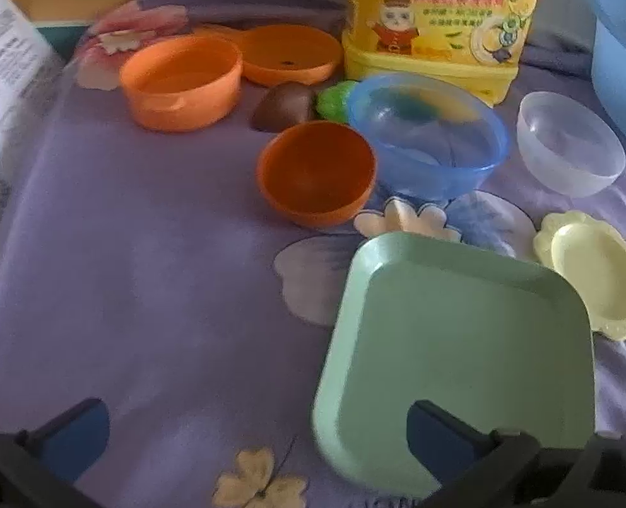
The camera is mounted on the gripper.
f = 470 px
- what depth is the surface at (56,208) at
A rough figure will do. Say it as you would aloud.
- twenty-seven centimetres
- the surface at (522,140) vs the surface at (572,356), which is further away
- the surface at (522,140)
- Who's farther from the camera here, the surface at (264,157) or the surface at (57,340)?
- the surface at (264,157)
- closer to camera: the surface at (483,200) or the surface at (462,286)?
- the surface at (462,286)
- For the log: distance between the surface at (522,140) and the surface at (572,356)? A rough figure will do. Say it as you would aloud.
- sixteen centimetres
